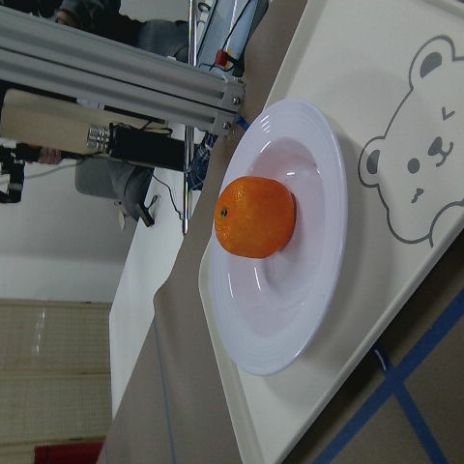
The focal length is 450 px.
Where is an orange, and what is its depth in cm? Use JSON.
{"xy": [256, 207], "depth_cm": 36.1}
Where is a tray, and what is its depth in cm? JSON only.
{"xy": [432, 91], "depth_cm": 26.9}
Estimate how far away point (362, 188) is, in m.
0.31
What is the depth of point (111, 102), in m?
0.48
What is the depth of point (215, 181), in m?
0.57
